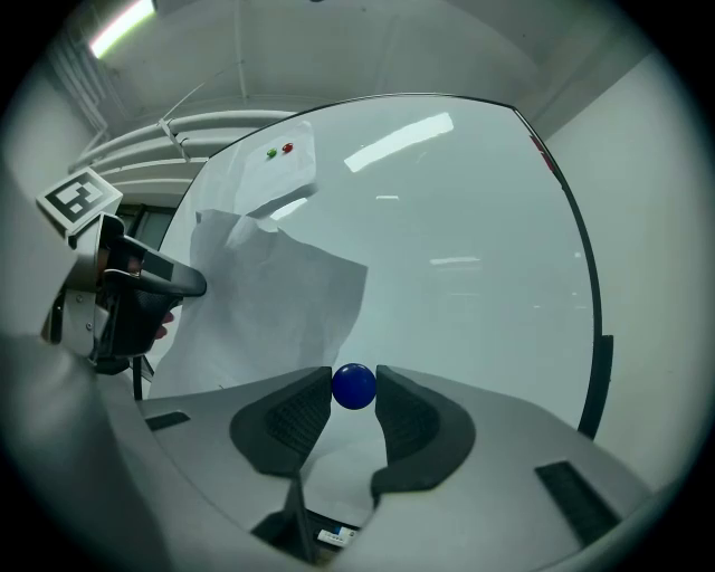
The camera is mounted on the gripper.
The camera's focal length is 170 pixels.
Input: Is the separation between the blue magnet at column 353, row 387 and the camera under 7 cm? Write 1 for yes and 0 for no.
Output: 0
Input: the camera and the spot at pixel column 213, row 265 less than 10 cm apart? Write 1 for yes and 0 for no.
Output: 0
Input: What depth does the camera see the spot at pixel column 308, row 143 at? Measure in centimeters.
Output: Roughly 30.6 cm
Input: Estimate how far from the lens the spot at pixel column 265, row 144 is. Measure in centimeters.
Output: Roughly 37.2 cm
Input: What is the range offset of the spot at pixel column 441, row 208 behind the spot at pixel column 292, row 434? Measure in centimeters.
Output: Roughly 13.2 cm
